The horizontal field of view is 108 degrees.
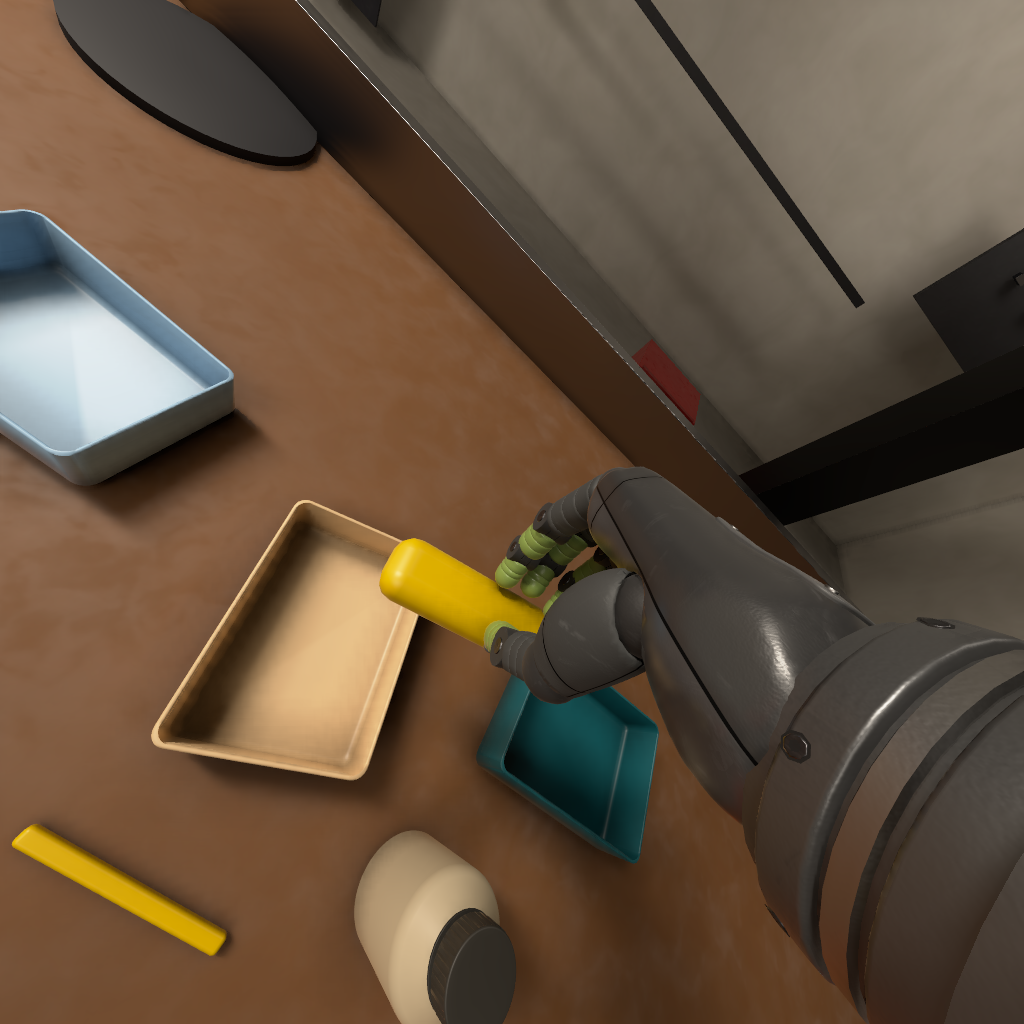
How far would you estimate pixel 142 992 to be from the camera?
0.681 ft

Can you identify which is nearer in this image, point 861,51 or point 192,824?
point 192,824

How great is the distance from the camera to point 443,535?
426 millimetres

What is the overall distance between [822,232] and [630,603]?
401.9 centimetres

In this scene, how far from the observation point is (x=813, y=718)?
2.07 inches

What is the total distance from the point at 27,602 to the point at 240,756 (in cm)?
17.3

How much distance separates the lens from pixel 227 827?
249mm

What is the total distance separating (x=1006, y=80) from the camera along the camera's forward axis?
6.708 ft

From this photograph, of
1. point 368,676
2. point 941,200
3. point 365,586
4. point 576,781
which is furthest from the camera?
point 941,200

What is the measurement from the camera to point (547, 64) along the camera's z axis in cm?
272.6

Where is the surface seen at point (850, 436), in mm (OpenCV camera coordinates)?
(1373, -306, 1495)

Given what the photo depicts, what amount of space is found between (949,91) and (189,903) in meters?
4.278

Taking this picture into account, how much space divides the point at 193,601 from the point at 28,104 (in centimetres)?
52.2

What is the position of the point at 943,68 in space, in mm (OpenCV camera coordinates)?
(2457, -2525, 2098)

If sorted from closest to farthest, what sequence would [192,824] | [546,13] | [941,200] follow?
[192,824] → [941,200] → [546,13]

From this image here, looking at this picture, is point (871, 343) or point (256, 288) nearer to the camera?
point (256, 288)

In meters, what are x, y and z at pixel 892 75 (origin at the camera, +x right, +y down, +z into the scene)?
(2.249, -2.579, 2.178)

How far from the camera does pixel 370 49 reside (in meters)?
2.720

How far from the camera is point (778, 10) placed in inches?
86.38

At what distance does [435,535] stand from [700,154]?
149.25 inches

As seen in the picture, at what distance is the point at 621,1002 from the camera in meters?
0.339

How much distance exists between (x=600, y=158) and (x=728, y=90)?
88.1cm
